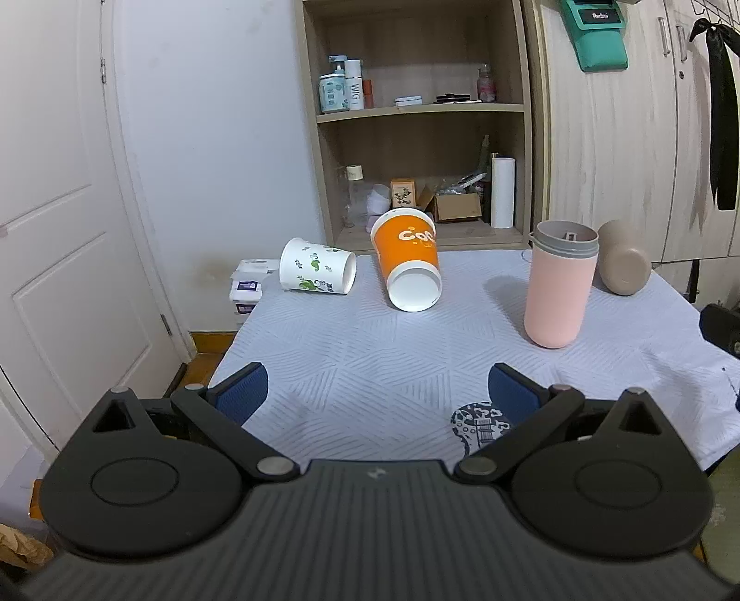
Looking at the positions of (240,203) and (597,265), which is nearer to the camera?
(597,265)

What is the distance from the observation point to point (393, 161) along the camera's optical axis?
0.969 m

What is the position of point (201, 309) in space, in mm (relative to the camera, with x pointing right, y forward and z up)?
(-762, 1384, -104)

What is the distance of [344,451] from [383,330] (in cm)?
15.2

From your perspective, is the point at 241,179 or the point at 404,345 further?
the point at 241,179

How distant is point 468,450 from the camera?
21.7cm

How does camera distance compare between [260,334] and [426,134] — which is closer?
[260,334]

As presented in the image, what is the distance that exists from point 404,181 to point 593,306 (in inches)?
26.36

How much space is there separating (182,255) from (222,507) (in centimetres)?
145.4

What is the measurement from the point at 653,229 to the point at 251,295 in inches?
43.36

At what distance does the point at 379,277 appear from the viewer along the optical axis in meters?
0.465

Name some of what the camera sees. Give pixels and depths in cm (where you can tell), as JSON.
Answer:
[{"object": "orange cup", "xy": [410, 258], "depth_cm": 36.7}, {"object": "pink tumbler", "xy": [560, 284], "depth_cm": 26.4}, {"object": "beige cup", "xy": [623, 263], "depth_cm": 34.1}, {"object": "white door", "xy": [60, 230]}, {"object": "cloth-covered table", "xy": [370, 352], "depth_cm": 32.8}]

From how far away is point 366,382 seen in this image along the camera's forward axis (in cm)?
29.1

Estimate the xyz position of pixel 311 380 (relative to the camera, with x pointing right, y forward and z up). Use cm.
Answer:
(-5.6, 29.9, -8.4)

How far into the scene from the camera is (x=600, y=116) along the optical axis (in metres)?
0.553

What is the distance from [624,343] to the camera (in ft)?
0.939

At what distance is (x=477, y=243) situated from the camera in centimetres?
76.7

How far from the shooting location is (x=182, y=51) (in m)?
0.880
